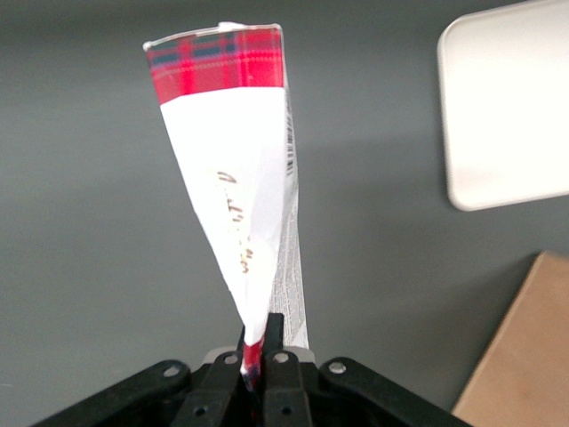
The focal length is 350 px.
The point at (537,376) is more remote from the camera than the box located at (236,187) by 36.0 centimeters.
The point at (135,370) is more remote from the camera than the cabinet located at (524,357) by 10.7 centimeters.
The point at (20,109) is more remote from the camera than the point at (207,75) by 38.6 centimeters.
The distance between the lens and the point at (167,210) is 54.2 centimeters.
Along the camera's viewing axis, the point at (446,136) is 50.1 centimeters out.
